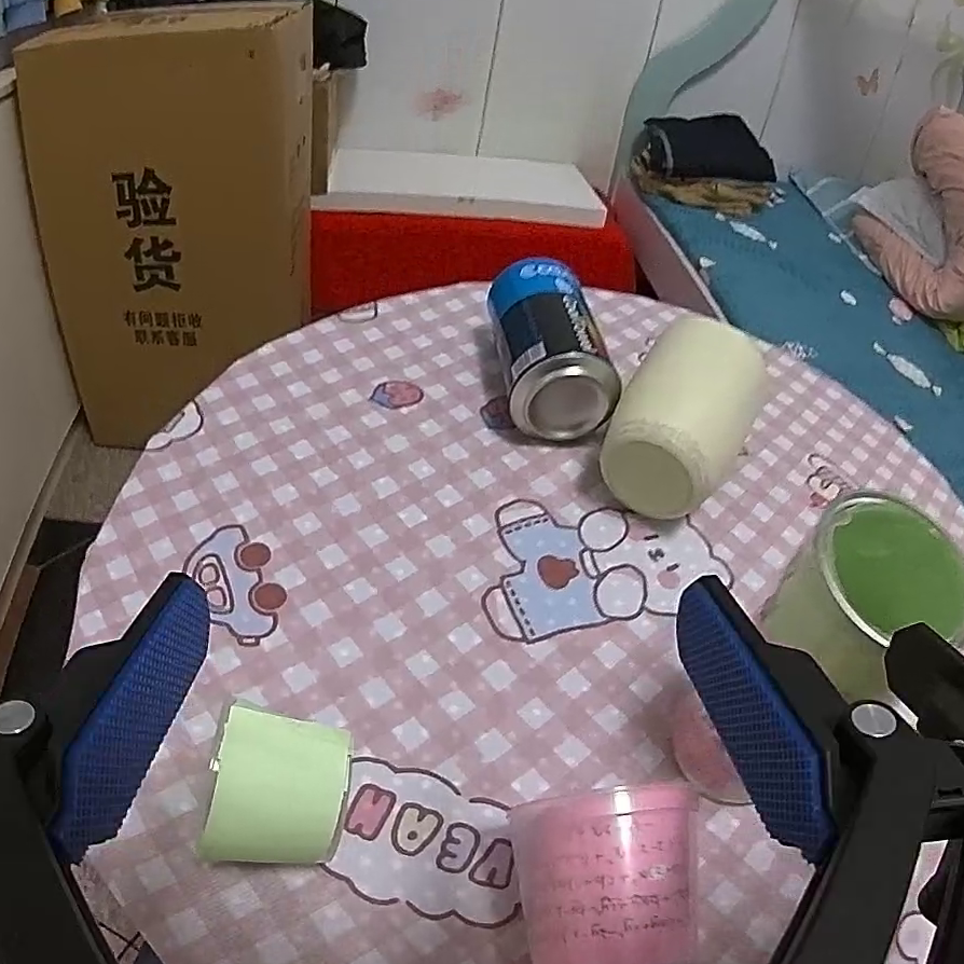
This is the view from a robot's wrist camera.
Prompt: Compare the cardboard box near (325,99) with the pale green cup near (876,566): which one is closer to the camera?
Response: The pale green cup

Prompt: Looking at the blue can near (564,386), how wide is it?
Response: 5.9 centimetres

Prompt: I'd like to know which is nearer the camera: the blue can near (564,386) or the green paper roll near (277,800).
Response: The green paper roll

